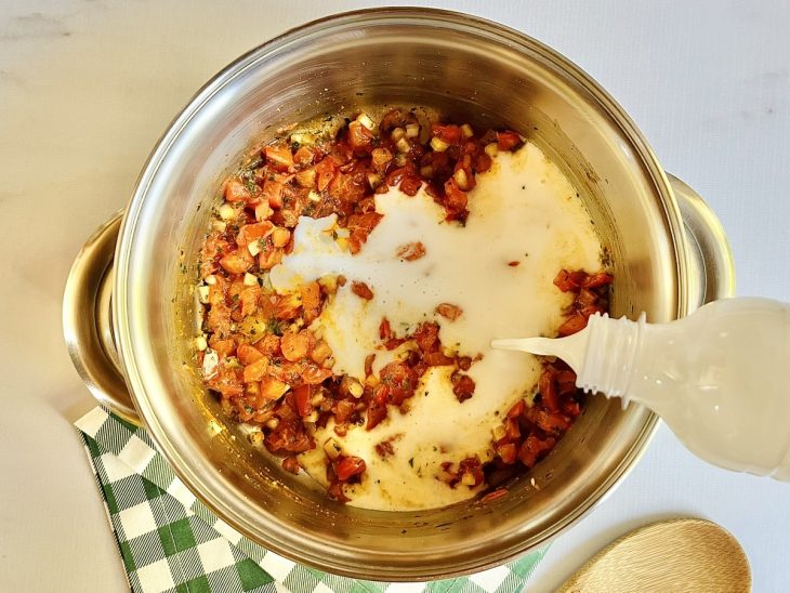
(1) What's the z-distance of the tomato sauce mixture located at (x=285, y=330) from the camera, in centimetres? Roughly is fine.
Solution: 49
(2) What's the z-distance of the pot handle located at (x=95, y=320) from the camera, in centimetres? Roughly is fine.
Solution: 48
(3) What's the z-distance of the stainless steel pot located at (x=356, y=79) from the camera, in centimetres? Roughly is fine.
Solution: 48
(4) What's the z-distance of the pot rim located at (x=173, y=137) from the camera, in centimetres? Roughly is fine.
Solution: 43
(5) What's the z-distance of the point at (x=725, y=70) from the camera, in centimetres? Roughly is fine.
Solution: 51
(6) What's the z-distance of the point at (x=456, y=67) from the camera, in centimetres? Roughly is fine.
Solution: 46
